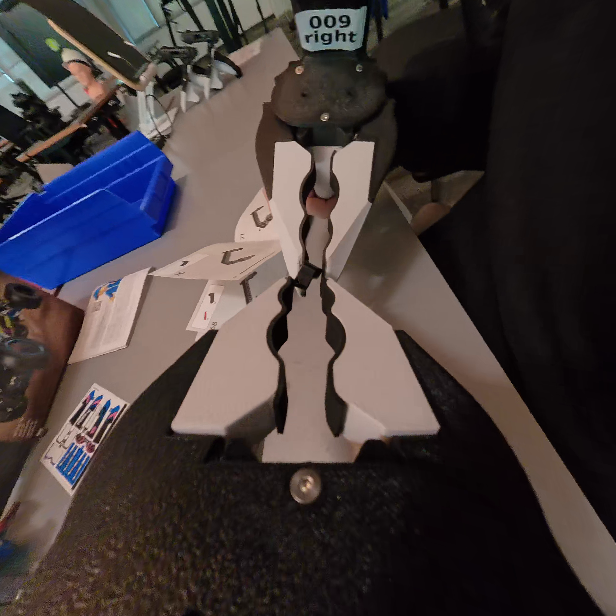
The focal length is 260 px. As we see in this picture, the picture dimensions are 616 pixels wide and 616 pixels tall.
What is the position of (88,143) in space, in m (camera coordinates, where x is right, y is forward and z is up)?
(-2.936, 3.461, 2.202)

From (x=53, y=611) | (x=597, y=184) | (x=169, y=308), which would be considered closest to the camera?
(x=53, y=611)

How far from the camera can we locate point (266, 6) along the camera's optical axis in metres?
4.802

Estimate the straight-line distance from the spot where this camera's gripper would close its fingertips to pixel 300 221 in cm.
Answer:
4.1

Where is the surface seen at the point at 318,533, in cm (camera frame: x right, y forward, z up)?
(0.2, 4.4, -3.8)

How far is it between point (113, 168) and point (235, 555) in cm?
68.5

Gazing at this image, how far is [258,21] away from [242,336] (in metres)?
7.355

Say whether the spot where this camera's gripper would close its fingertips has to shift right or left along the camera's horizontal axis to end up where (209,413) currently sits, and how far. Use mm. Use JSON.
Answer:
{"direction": "left", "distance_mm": 26}

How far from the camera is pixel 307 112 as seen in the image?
0.169 m

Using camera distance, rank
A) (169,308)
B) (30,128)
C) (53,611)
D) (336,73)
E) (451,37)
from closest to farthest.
(53,611) → (336,73) → (451,37) → (169,308) → (30,128)

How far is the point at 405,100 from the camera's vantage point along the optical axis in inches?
9.07

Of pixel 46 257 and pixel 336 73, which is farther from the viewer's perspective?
pixel 46 257

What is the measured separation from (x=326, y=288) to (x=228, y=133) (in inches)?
27.32

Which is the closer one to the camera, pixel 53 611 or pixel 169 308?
pixel 53 611

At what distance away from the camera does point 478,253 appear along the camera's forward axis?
8.24 inches

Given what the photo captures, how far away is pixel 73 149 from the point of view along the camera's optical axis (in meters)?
2.582

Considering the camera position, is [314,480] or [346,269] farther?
[346,269]

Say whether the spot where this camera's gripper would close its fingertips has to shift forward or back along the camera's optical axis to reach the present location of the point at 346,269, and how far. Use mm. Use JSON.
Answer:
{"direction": "forward", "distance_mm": 107}

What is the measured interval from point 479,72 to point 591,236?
18.1cm

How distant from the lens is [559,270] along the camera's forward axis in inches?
5.58

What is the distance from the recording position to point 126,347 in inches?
12.60

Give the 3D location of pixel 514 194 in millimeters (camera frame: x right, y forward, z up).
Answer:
(130, 163, 72)

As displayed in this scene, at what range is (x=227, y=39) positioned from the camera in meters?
2.097

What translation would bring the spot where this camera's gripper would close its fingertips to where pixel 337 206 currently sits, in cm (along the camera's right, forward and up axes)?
(1.8, 0.8, 4.8)

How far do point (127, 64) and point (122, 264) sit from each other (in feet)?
2.827

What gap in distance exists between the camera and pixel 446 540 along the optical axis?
0.043 m

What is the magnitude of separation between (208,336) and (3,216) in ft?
9.276
